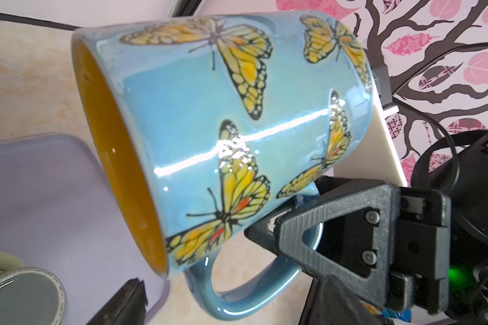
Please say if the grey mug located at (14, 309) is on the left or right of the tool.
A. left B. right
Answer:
A.
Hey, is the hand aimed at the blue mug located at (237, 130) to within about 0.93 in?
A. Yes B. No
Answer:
B.
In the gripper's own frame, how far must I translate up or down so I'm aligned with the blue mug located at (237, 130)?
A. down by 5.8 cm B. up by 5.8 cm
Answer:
B.
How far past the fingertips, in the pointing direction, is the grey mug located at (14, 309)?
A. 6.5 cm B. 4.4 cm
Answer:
B.
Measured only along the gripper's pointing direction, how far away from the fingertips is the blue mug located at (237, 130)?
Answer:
1.1 cm.
